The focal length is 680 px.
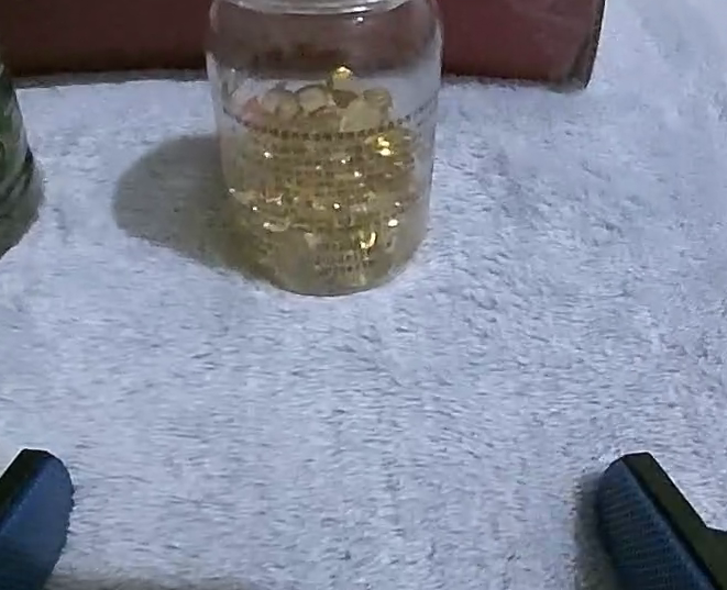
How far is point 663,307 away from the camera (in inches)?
5.43

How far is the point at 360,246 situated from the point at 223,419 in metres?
0.043

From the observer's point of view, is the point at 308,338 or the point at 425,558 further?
the point at 308,338

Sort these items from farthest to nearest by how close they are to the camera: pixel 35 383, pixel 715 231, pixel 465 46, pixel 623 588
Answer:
pixel 465 46, pixel 715 231, pixel 35 383, pixel 623 588

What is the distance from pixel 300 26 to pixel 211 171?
70 mm

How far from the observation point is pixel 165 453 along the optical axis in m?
0.114

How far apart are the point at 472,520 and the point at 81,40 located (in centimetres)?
16.6

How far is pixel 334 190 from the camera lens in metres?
0.125

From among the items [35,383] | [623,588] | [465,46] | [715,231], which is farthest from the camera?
[465,46]

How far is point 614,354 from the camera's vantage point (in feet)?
0.426

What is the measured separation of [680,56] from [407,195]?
149 millimetres

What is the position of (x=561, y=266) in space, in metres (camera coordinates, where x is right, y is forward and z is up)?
(0.044, 0.145, 0.006)

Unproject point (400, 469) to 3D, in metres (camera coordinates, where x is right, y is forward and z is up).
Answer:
(0.006, 0.113, -0.030)

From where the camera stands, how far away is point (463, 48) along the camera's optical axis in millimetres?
183

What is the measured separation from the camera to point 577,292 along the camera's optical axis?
14.0 cm

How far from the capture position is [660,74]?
0.671ft

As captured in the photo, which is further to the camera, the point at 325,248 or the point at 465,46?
the point at 465,46

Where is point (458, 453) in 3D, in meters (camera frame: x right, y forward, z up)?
(0.017, 0.116, -0.028)

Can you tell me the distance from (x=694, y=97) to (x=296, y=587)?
0.188 meters

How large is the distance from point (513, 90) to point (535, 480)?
0.402 ft

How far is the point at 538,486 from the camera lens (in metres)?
0.111

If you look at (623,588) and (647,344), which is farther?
(647,344)

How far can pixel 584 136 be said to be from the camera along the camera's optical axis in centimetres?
17.8
